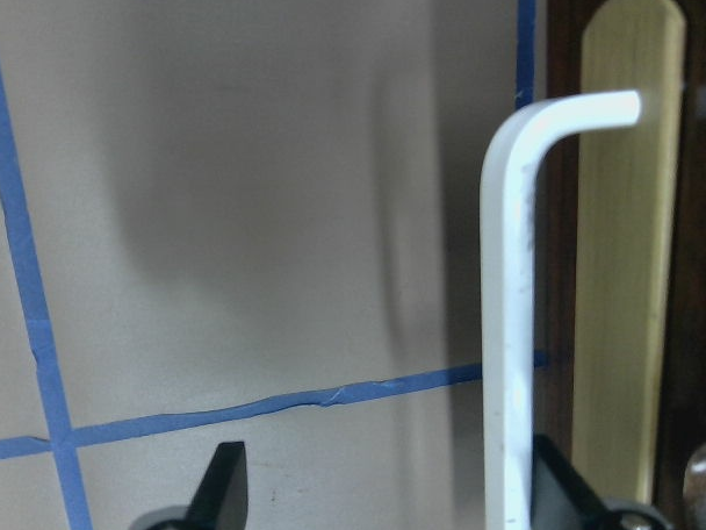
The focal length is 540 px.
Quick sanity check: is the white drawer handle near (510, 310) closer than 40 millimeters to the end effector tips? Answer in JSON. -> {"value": false}
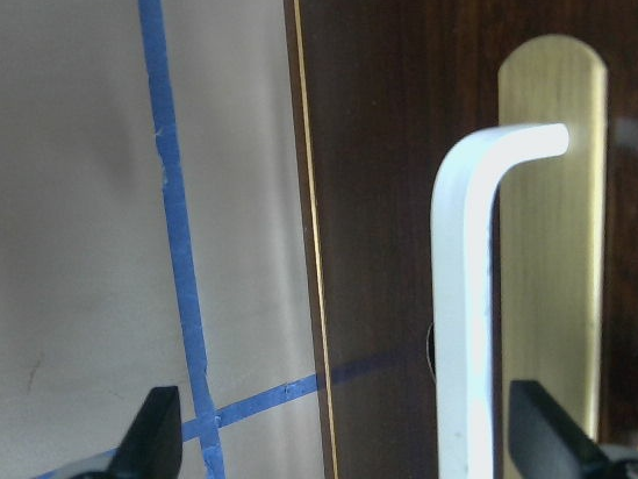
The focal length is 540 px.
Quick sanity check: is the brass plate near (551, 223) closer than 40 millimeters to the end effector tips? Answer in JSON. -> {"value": false}
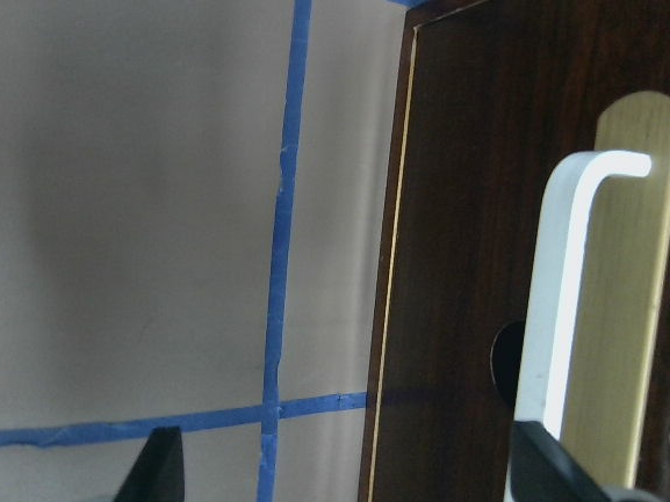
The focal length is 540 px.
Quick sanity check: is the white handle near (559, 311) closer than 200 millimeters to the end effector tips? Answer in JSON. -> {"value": true}
